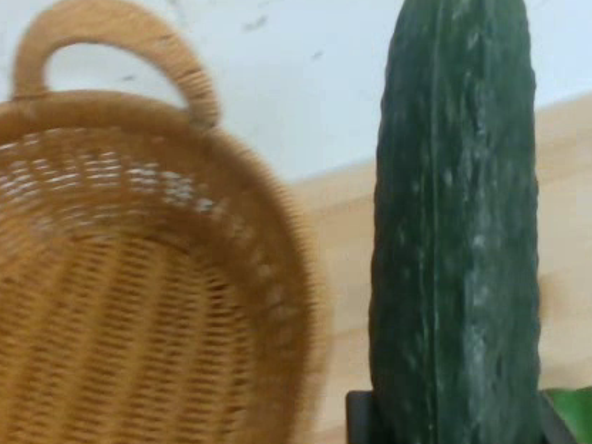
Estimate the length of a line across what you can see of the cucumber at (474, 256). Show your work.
Real size ~ 2.9 cm
Opposite edges: (373, 258), (537, 255)
Size in pixels = sqrt((537 - 373)**2 + (258 - 255)**2) = 164 px
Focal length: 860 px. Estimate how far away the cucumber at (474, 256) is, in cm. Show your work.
Distance from the camera = focal length * real size / size in pixels = 860 * 2.9 / 164 = 15.2 cm
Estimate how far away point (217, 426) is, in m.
0.433
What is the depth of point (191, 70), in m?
0.387
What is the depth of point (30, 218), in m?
0.478
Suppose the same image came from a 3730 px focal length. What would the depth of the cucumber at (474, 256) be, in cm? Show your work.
Distance from the camera = focal length * real size / size in pixels = 3730 * 2.9 / 164 = 66.0 cm
